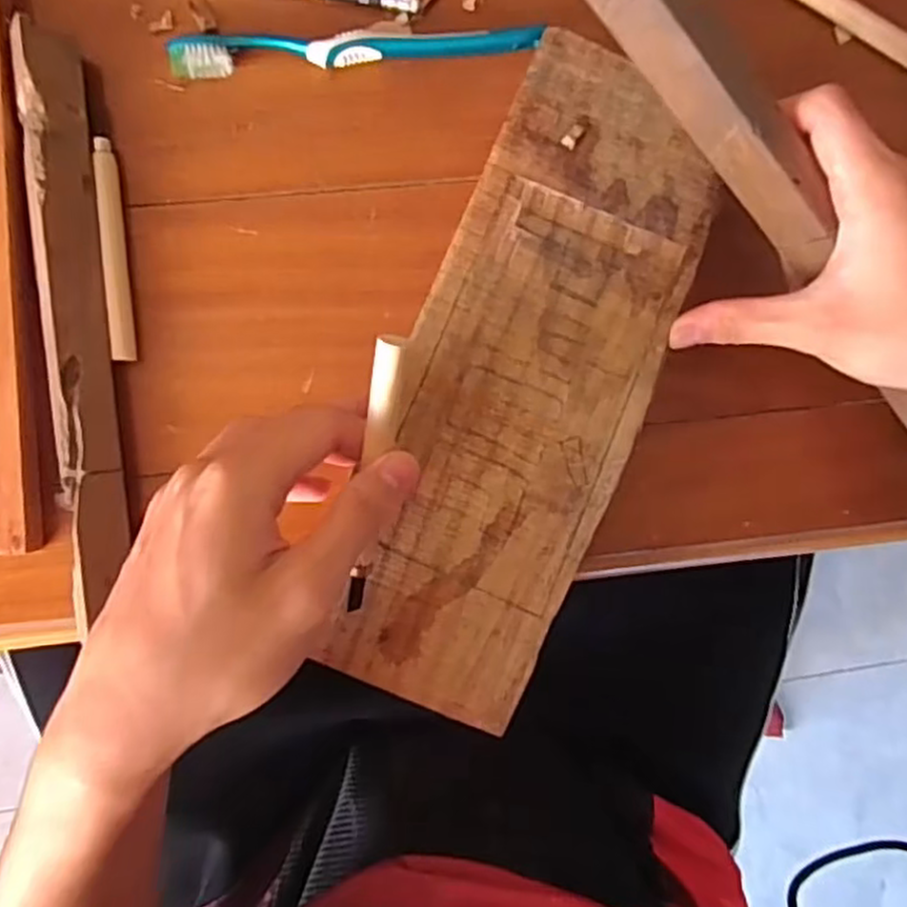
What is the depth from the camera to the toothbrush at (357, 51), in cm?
35.6
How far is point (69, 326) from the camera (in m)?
0.331
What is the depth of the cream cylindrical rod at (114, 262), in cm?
35.1
